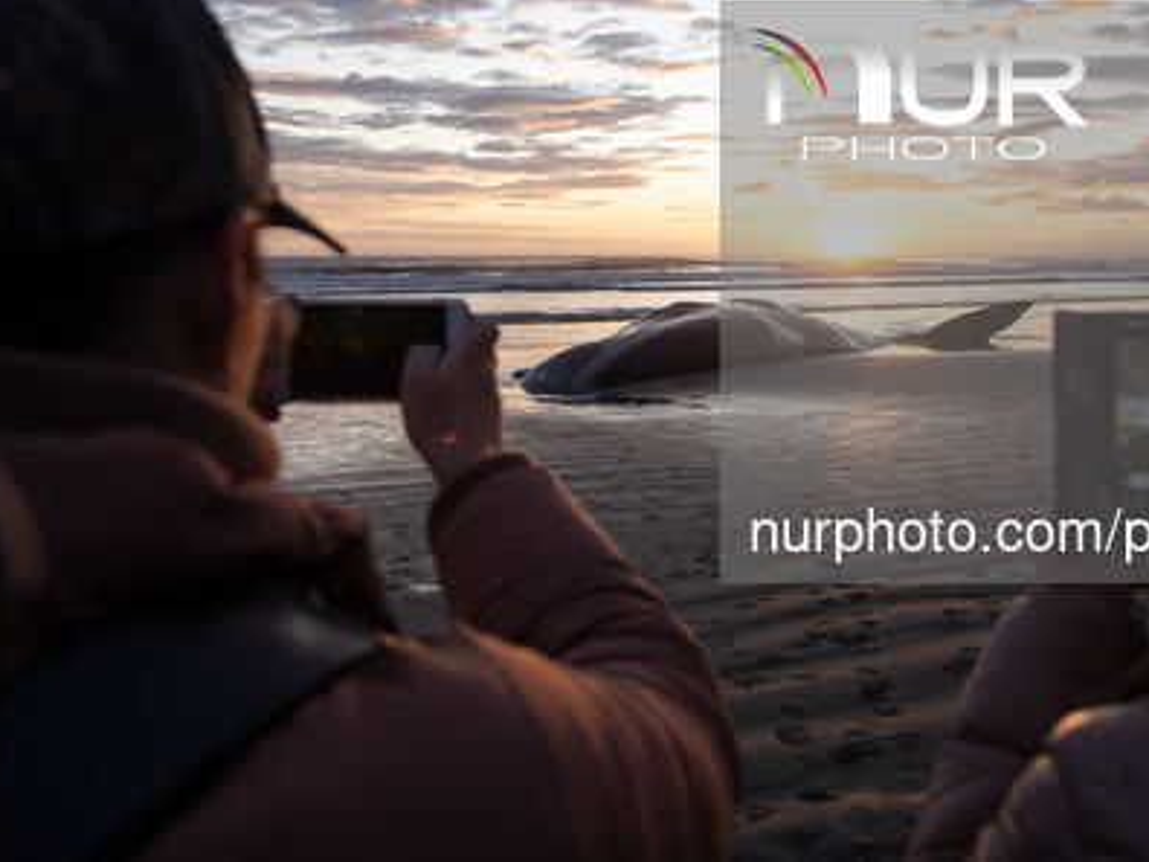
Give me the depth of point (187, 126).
54.6 centimetres
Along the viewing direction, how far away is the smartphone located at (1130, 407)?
79.2 centimetres
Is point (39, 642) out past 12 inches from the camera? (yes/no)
yes
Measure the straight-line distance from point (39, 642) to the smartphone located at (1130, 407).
64.1 centimetres
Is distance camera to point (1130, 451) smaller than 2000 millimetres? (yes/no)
yes
